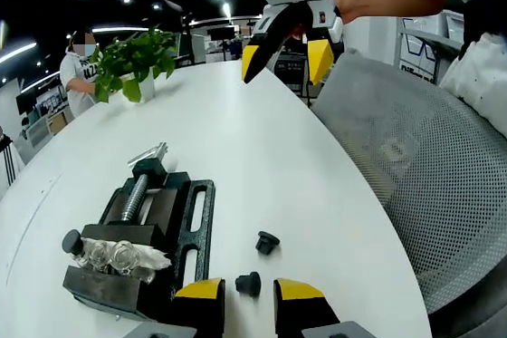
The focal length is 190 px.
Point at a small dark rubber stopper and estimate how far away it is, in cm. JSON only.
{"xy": [248, 285], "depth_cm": 12.1}
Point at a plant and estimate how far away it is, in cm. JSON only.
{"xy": [131, 57], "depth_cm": 41.0}
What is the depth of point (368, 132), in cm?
24.0
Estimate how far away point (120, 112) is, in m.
0.522
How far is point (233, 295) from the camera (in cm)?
12.7
